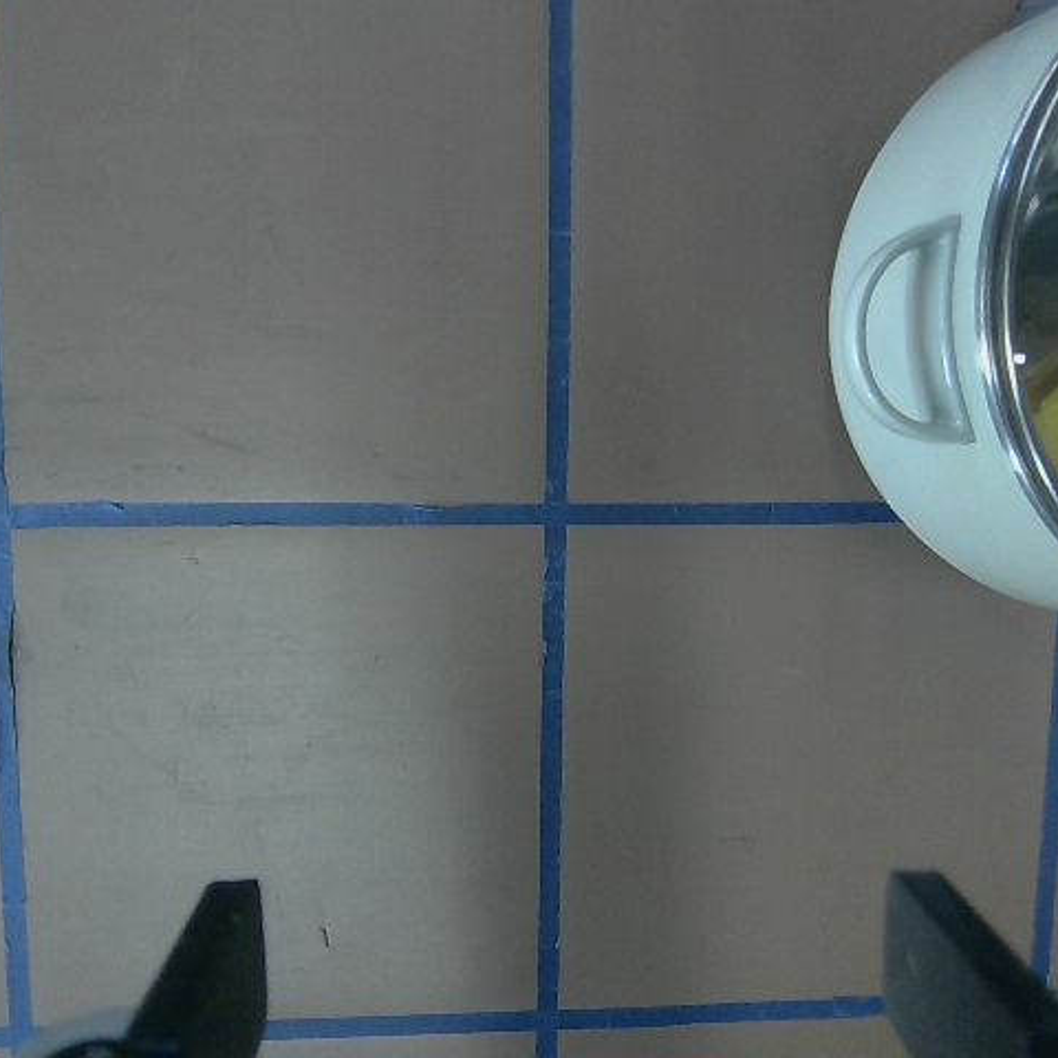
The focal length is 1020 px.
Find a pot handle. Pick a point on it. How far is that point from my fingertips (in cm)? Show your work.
Where the fingertips would meet: pixel (565, 898), depth ≈ 16.0 cm
Pot handle: pixel (933, 241), depth ≈ 32.8 cm
Ahead = object depth - fingertip depth = 32.8 - 16.0 = 16.8 cm
Right of the fingertips ≈ 13.1 cm
Down from the fingertips ≈ -15.1 cm
Straight-line distance = √(ahead² + right² + down²) = √(16.8² + 13.1² + (-15.1)²) = 26.1 cm
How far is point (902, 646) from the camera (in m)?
0.468
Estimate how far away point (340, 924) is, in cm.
46.6
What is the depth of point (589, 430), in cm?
44.8
